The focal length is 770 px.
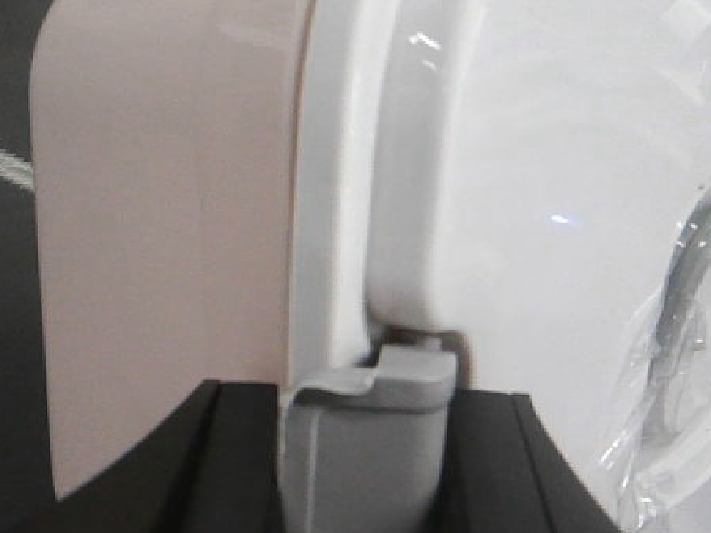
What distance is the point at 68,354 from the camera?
163 mm

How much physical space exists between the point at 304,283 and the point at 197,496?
1.49 inches

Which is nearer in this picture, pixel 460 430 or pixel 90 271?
pixel 460 430

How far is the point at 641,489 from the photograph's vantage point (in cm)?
23.3

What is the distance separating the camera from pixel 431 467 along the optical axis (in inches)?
4.06

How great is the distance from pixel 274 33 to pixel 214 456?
0.06 metres

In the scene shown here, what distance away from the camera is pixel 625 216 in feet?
0.52

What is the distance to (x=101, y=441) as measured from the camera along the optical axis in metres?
0.16

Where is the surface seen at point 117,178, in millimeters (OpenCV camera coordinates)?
(-43, -16, 141)

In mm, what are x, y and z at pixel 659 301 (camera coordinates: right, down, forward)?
(74, 8, 190)

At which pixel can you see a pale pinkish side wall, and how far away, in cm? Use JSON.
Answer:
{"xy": [164, 202], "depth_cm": 13.3}

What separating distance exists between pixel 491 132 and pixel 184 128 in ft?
0.16

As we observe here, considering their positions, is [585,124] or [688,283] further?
[688,283]

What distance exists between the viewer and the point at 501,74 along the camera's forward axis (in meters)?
0.11

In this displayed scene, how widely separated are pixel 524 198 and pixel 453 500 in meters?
0.05

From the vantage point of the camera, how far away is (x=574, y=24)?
0.12 meters

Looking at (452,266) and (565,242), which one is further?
(565,242)

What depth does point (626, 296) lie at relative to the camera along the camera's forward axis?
17.4 cm
